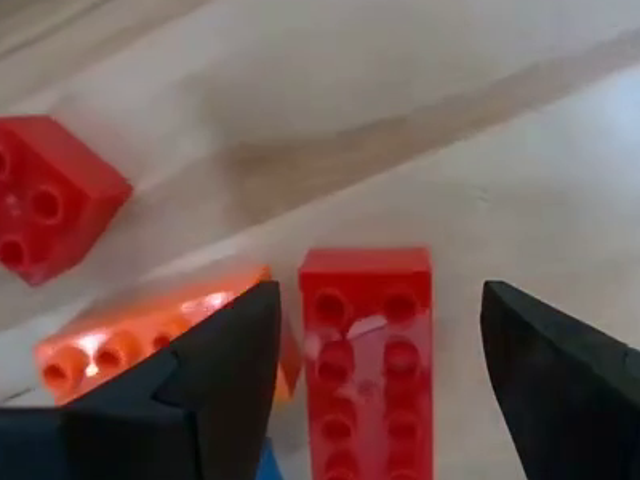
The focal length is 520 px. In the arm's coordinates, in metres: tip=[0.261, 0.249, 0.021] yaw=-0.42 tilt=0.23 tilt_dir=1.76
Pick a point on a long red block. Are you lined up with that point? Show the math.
Long red block: pixel (367, 365)
Going straight down, the gripper lands at: (387, 303)
Error right in the picture ≈ -0.004 m
Error up in the picture ≈ -0.015 m
Picture right, in the arm's axes = (cos(yaw), sin(yaw)) = (cos(-0.42), sin(-0.42)) = (0.913, -0.408)
Picture up, in the arm's axes = (-sin(yaw), cos(yaw)) = (0.408, 0.913)
Move = error right × picture right + error up × picture up = -0.004 × (0.913, -0.408) + (-0.015) × (0.408, 0.913) = (-0.010, -0.012) m
Goal = tip + move = (0.261, 0.249) + (-0.010, -0.012) = (0.251, 0.237) m
Length of the move = √((-0.010)² + (-0.012)²) = 0.016 m
Lined up (within 0.02 m)? 0.016 < 0.02, so yes
